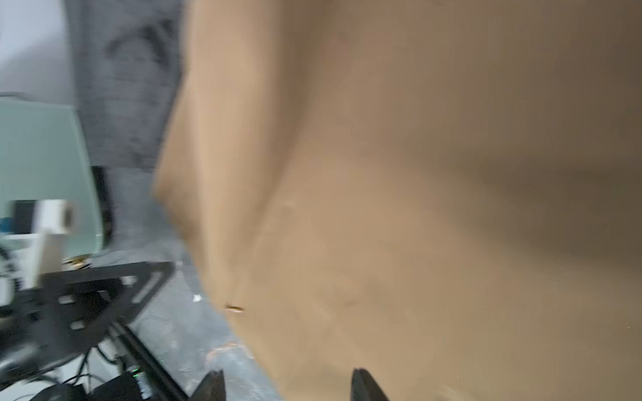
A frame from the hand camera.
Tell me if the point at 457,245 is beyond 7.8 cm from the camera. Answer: yes
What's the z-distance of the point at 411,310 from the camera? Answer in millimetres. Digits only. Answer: 176
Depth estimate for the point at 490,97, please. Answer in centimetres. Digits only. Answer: 15.1
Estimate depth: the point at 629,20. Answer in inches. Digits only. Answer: 5.0
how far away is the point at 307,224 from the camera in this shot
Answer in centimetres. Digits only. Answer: 21.4
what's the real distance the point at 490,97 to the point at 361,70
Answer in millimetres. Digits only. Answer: 70
